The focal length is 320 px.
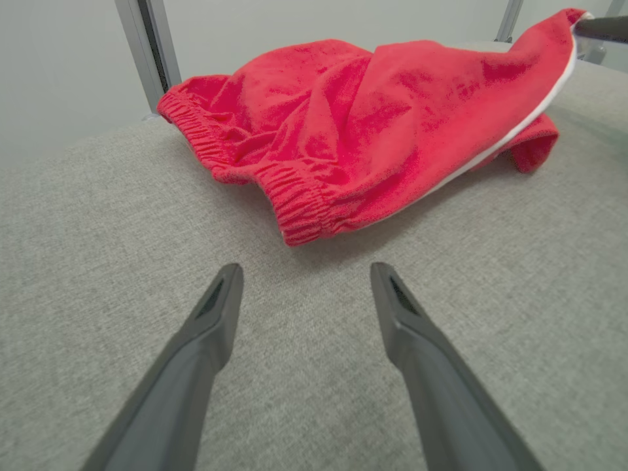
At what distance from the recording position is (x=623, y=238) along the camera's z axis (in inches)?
6.56

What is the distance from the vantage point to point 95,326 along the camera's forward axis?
11.8 cm

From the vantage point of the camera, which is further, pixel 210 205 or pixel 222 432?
pixel 210 205

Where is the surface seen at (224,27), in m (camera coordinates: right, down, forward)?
(-0.150, -0.350, 0.547)

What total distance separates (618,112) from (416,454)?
1.221 feet

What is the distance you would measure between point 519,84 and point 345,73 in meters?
0.11

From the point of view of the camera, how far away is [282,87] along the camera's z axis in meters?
0.19

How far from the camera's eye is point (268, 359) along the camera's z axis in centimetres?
11.2

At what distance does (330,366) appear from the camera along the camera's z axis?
11.1cm

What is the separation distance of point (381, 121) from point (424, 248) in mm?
64

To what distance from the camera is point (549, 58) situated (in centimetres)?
20.2

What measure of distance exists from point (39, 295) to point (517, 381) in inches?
7.44

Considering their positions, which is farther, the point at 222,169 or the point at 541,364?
the point at 222,169

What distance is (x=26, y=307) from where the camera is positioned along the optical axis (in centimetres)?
12.4

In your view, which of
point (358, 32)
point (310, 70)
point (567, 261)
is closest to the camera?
point (567, 261)

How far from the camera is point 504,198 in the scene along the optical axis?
0.593 ft

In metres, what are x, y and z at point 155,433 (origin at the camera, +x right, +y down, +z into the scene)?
(-0.029, 0.036, 0.056)

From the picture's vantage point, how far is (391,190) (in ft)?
0.48

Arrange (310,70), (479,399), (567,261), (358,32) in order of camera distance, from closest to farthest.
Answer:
(479,399) < (567,261) < (310,70) < (358,32)

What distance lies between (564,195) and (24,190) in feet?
1.07

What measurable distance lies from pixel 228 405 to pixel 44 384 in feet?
0.21

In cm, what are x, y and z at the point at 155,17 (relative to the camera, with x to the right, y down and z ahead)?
(-23.8, -32.7, 48.6)
